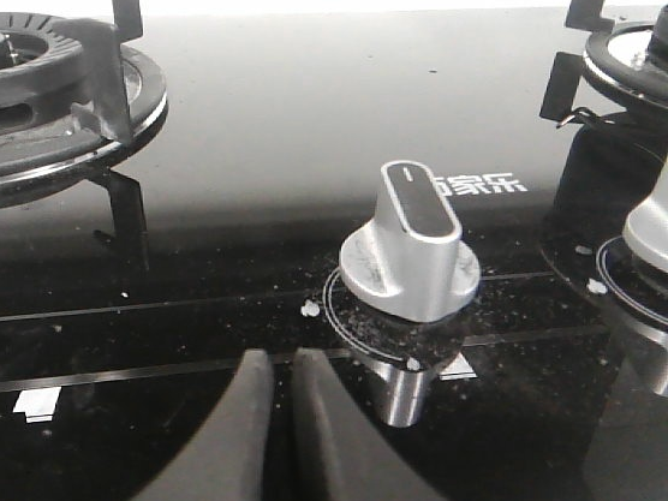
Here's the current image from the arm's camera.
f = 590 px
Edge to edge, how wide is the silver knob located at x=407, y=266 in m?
About 0.036 m.
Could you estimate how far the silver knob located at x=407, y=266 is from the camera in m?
The silver knob located at x=407, y=266 sits about 0.160 m away.
